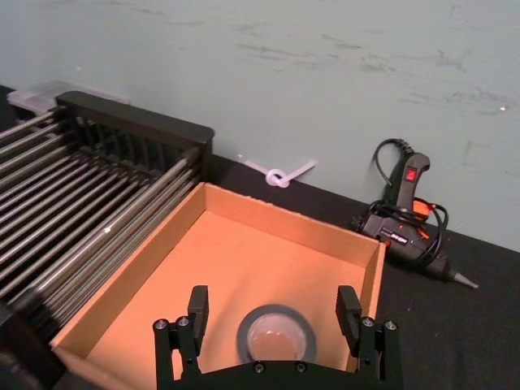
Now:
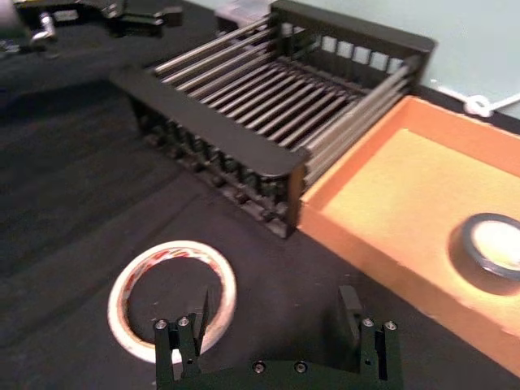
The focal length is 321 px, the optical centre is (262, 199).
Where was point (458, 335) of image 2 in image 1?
out of view
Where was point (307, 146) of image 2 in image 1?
[40, 286]
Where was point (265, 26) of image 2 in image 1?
[53, 120]
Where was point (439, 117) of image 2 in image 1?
[233, 200]
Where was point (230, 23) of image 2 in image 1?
[27, 111]
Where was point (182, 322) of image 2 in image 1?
on the gripper
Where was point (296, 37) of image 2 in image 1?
[92, 129]
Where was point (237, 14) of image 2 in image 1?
[33, 103]
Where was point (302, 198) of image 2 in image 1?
[52, 341]
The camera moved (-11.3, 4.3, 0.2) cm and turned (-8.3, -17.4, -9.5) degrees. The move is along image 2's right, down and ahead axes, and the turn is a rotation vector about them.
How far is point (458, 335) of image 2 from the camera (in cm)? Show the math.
Same point in image 1: out of view, so can't triangulate
Depth by eye ≈ 22.1 cm
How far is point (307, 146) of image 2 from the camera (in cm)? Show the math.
Same point in image 1: (40, 286)
Lens distortion: small
With the camera's turn undone = (40, 286) rotated by (8.3, 17.4, 9.5) degrees = (159, 205)
Shift in x = 159 - 307 = -148 px
Pixels from centre = 159 - 262 = -103 px
Depth = (focal length × move right - pixels from centre × move ahead) / shift = (321 × (-11.3) - (-103) × 0.2) / (-148) = (-3627.3 - (-20.6)) / (-148) = -3606.7 / (-148) = 24.4 cm
